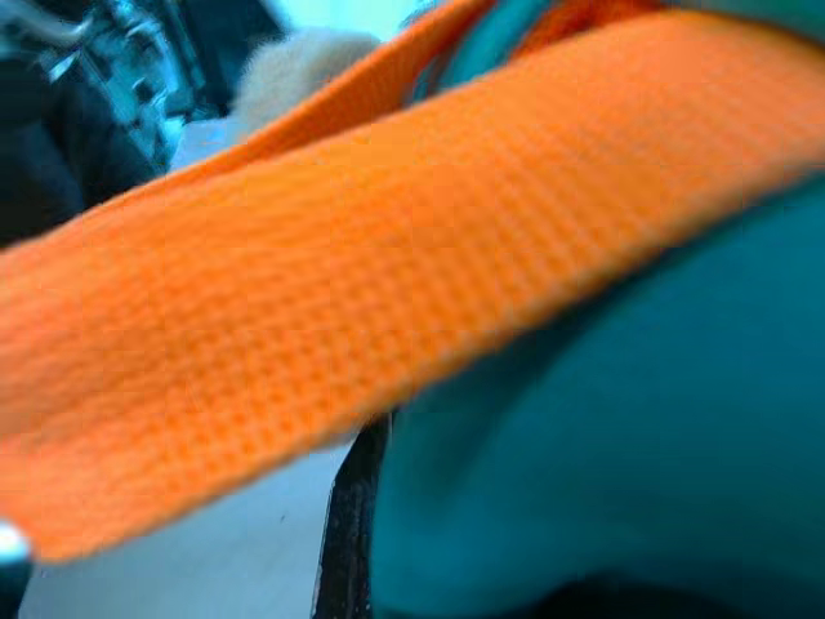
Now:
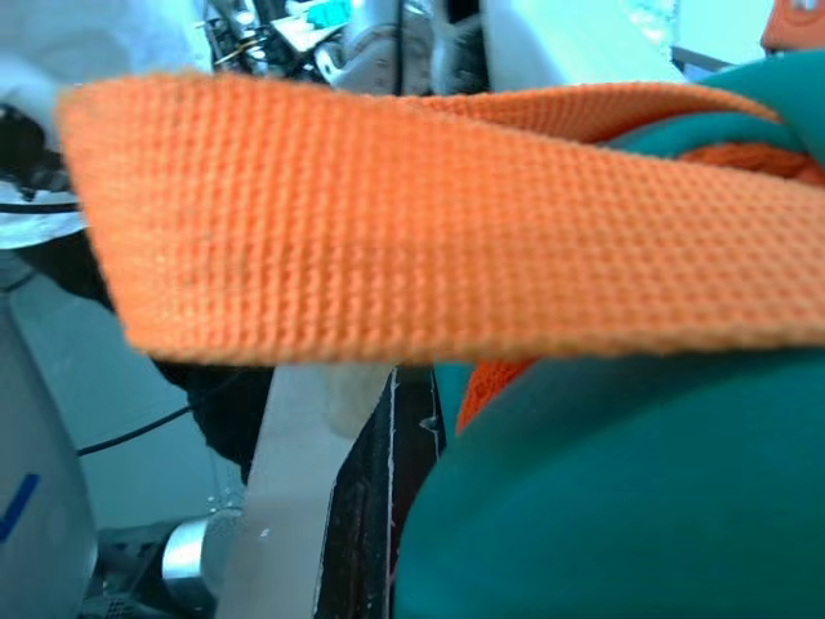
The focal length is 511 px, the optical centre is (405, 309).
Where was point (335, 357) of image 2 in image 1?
moved
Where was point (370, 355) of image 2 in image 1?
moved
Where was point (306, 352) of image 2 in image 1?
moved
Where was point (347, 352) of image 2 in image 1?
moved
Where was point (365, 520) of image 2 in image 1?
on the gripper
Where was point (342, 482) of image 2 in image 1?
on the gripper
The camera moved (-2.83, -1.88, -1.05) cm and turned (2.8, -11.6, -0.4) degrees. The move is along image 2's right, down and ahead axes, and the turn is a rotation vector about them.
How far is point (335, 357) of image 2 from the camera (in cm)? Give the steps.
Same point in image 1: it moved, so can't triangulate
Depth by eye ≈ 4.4 cm
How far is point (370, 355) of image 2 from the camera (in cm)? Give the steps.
Same point in image 1: it moved, so can't triangulate
Depth by eye ≈ 4.4 cm
